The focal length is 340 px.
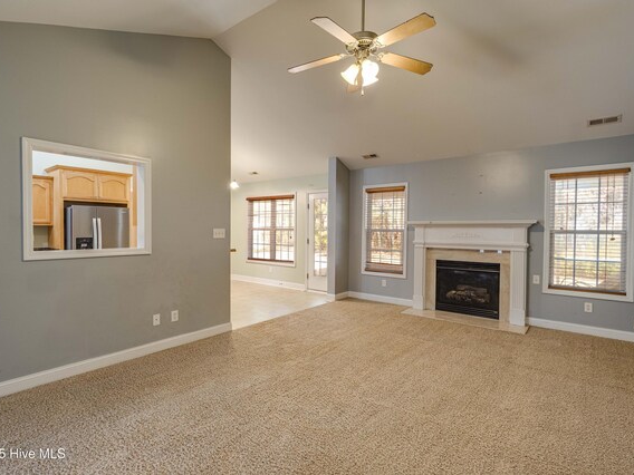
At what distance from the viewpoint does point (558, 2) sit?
2.63 meters

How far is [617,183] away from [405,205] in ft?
9.14

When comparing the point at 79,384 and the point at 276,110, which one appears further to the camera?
the point at 276,110

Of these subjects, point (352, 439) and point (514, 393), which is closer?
point (352, 439)

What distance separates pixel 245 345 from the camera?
3814mm

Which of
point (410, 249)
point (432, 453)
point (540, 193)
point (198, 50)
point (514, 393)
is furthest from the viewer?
point (410, 249)

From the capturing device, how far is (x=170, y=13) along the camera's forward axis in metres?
3.07

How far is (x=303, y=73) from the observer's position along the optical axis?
4.02 metres

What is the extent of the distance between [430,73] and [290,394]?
3494mm

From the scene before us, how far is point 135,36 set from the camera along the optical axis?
3.33 metres

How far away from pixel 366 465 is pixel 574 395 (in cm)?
198

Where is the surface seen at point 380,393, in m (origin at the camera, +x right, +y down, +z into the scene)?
(0.51, 1.25, 2.70)

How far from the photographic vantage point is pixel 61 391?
2708mm

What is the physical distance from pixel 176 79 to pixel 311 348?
3.29m

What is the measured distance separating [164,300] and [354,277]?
370 centimetres

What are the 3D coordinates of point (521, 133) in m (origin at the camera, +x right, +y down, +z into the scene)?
(2.70, -1.37, 4.38)

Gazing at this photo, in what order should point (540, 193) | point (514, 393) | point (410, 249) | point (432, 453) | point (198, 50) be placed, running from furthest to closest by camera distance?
point (410, 249) > point (540, 193) > point (198, 50) > point (514, 393) > point (432, 453)

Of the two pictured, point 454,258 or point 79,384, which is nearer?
point 79,384

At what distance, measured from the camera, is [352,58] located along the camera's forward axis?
368 centimetres

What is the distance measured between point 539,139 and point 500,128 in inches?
22.6

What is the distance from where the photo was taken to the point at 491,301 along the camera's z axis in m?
4.93

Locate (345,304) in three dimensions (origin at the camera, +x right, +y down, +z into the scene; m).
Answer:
(0.50, 1.18, 5.86)

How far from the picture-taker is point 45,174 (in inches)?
195
